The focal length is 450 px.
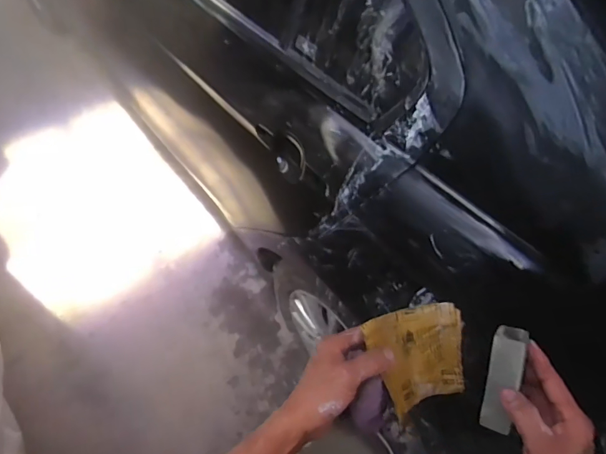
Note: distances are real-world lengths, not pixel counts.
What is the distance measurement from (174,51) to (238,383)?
1.060m

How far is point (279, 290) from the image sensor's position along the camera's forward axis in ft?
4.581

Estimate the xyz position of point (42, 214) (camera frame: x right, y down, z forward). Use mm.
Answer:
(-1059, -52, 1825)

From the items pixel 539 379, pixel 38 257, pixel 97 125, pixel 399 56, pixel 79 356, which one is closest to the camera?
pixel 539 379

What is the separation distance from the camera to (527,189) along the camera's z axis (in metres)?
0.638

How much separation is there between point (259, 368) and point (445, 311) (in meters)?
1.100

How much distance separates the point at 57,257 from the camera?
1.742m

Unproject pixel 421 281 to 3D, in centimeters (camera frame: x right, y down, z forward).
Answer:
(20.7, 9.6, 79.0)

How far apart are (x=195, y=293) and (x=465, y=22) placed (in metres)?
1.318

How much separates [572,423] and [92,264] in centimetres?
168.4

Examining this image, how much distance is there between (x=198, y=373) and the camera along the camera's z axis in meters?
1.539

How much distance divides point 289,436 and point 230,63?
0.778 m

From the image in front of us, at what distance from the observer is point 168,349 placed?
1562mm

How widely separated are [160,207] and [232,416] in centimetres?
92.9

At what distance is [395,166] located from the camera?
0.756m

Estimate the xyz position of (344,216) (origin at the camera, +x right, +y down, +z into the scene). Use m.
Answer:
(0.078, -0.020, 0.850)

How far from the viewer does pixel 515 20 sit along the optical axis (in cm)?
60.7

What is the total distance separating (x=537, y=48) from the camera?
1.940ft

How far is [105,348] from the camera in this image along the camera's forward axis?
1542 millimetres

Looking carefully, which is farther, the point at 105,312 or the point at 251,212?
the point at 105,312

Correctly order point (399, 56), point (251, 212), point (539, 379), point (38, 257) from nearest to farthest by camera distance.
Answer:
point (539, 379)
point (399, 56)
point (251, 212)
point (38, 257)

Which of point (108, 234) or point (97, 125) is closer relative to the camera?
point (108, 234)

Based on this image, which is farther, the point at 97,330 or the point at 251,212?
the point at 97,330
